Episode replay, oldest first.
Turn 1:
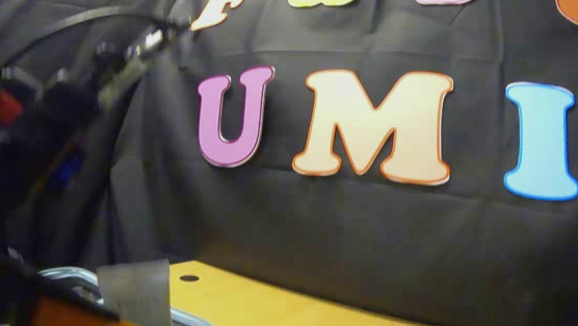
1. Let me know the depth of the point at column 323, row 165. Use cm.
About 81.3 cm
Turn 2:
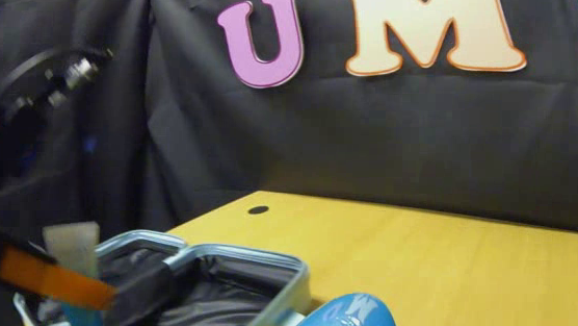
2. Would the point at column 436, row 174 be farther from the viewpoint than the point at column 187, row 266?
Yes
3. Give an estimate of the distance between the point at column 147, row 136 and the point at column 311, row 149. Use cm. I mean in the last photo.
About 66.1 cm
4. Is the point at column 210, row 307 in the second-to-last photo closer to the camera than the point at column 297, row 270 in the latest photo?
No
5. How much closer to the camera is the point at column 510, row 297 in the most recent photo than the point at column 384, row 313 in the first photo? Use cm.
33.0 cm
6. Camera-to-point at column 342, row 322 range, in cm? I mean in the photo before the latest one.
About 63.2 cm
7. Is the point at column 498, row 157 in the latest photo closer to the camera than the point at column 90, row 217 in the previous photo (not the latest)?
Yes
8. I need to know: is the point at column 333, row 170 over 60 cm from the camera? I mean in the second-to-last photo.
Yes
